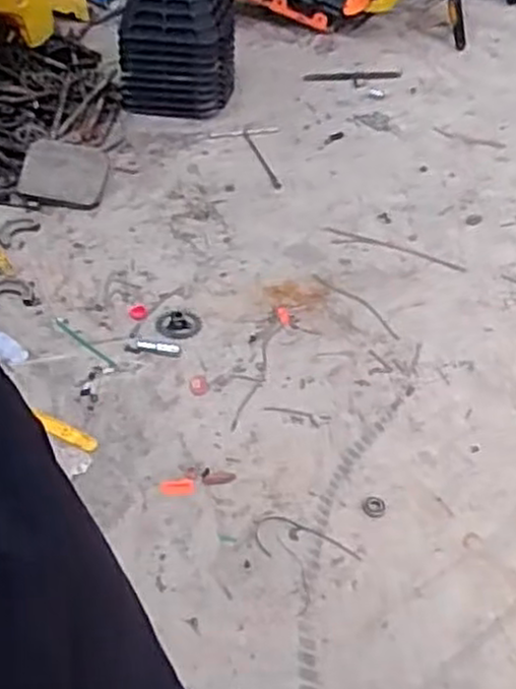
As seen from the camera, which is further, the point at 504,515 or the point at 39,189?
the point at 39,189

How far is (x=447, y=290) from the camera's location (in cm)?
159.5

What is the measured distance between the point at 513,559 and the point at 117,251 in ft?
3.121

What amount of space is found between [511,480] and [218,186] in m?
0.930

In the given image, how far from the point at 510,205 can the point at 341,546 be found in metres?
1.032

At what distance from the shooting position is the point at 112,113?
1954mm

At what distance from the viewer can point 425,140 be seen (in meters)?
2.016

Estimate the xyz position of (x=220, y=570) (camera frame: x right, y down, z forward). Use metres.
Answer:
(-0.053, 0.325, 1.102)

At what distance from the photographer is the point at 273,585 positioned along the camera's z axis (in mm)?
1089

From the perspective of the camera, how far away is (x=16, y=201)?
1.664 metres

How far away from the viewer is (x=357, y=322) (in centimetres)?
150.3

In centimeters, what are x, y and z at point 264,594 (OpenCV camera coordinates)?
(0.9, 35.1, 107.8)

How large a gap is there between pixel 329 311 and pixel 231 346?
0.719 ft

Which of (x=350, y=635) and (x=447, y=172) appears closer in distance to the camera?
(x=350, y=635)

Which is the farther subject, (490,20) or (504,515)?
(490,20)

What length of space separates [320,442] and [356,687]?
40.8 cm

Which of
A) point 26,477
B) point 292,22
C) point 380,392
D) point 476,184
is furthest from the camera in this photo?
point 292,22

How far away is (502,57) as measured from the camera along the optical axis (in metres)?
2.406

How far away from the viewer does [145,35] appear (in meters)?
1.872

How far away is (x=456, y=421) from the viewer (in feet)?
4.397

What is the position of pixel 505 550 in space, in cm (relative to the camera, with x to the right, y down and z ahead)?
(36.7, 30.6, 115.8)

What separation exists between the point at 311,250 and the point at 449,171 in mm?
479

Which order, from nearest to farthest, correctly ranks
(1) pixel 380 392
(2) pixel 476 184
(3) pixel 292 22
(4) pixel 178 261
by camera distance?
(1) pixel 380 392 < (4) pixel 178 261 < (2) pixel 476 184 < (3) pixel 292 22
